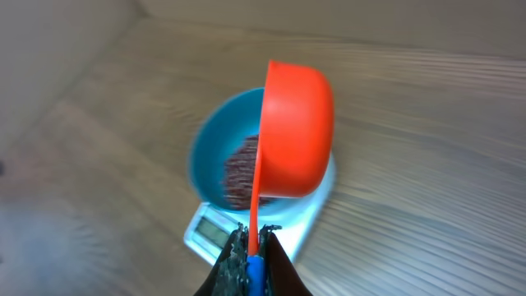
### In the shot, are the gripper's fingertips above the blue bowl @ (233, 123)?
No.

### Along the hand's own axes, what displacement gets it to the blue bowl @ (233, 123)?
4.1 centimeters left / 5.6 centimeters down / 28.5 centimeters forward.

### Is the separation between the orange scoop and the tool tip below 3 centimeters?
No.

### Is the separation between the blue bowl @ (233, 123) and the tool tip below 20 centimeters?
No.

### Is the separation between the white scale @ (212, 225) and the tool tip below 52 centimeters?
Yes.

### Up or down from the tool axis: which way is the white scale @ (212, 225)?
Down.

